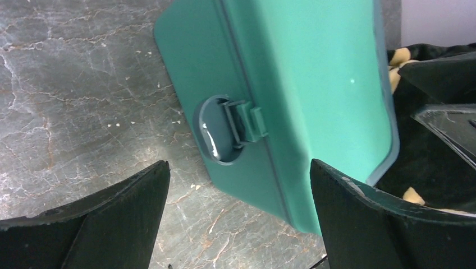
Query: Should the TCP slide left or right to align with the kit at 314,73?
Result: right
Query: Would moving the gripper 0.11 meters in its pointing direction leave it still before the kit at 314,73?
Result: no
